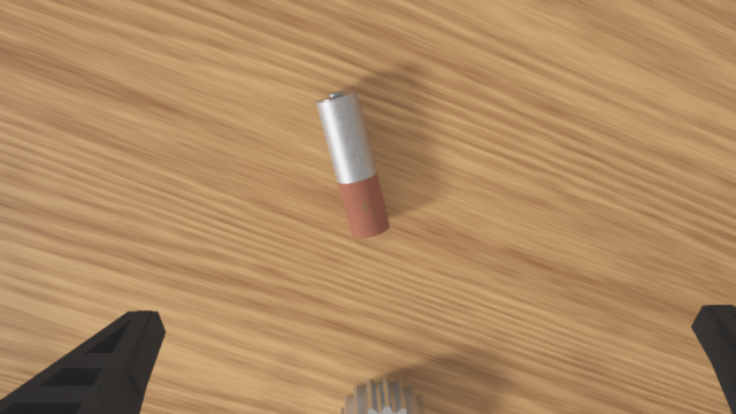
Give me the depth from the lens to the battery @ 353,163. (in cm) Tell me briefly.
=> The distance between the lens and the battery @ 353,163 is 18.7cm.
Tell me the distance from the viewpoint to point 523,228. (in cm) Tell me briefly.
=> The distance between the lens and point 523,228 is 21.2cm.
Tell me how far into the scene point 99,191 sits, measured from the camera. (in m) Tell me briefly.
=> Looking through the camera, point 99,191 is about 0.201m away.
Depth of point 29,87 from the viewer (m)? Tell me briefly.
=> From the viewpoint of this photo, point 29,87 is 0.190m away.
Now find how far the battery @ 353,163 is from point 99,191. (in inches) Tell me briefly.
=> Point 99,191 and the battery @ 353,163 are 3.7in apart.
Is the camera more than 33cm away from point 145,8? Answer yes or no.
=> No.
